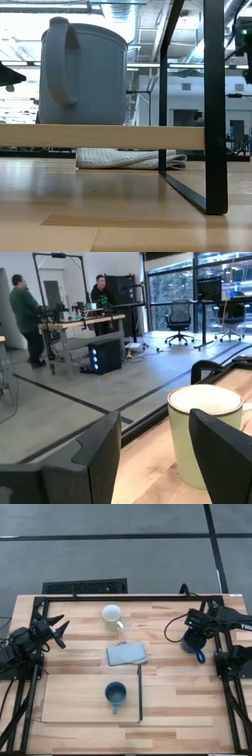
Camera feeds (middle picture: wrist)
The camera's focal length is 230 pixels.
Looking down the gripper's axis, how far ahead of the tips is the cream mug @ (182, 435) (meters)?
0.147 m
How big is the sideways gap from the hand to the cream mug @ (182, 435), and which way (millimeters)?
right: 52 mm
